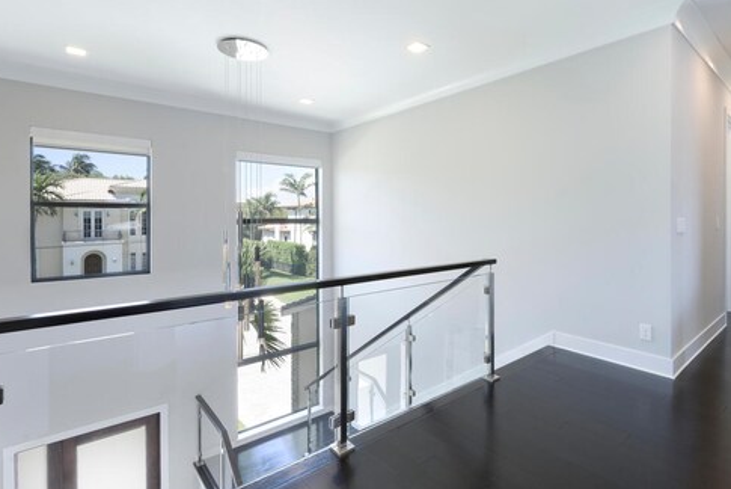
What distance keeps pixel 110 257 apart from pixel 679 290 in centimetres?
549

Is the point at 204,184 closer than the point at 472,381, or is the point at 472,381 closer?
the point at 472,381

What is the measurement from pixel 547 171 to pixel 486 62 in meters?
1.21

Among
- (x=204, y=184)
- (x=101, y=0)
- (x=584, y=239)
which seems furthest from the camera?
(x=204, y=184)

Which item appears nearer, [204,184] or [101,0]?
[101,0]

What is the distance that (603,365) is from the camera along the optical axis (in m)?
3.15

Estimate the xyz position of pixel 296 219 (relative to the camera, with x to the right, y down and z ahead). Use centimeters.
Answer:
(-105, -40, 619)

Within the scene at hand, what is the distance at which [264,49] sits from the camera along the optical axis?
3.51 metres

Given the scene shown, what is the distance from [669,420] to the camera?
2371mm

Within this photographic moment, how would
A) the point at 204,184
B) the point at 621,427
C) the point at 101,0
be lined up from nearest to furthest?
the point at 621,427 < the point at 101,0 < the point at 204,184

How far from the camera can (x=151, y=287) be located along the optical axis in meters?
4.79

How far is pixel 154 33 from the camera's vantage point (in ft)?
10.7

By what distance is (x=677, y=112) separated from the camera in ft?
9.31

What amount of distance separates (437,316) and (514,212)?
1.34m

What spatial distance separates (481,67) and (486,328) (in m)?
2.53

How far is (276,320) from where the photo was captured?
8.69 ft

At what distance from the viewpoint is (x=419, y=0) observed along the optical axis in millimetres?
2692

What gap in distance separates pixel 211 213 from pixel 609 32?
4.64 meters

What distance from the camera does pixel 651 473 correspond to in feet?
6.31

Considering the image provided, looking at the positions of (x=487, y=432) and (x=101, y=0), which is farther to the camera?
(x=101, y=0)

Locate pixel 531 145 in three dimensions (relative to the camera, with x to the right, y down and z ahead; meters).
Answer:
(1.59, -0.95, 3.65)

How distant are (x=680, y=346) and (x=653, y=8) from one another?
2.56 metres

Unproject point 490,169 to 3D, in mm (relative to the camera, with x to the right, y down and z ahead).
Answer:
(1320, -790, 4061)
